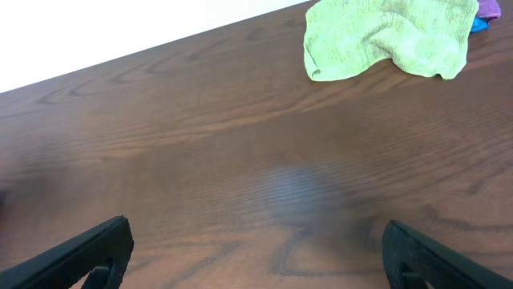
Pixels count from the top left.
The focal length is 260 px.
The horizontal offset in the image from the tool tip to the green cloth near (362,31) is 17.1 centimetres right.
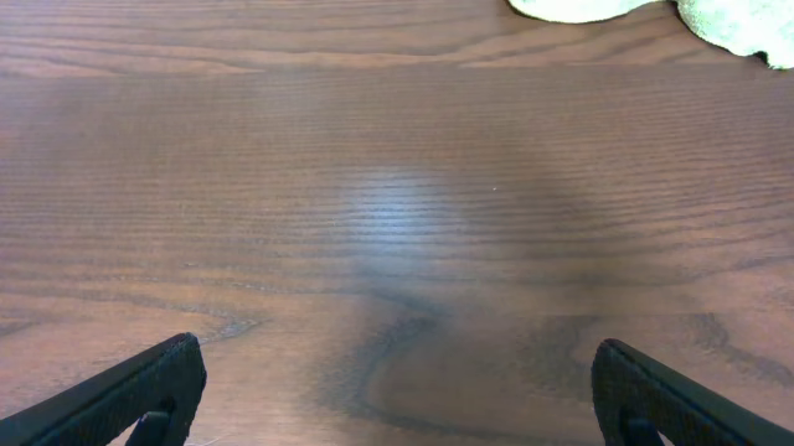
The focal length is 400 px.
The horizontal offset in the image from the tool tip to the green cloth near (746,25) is 24.0 centimetres right.
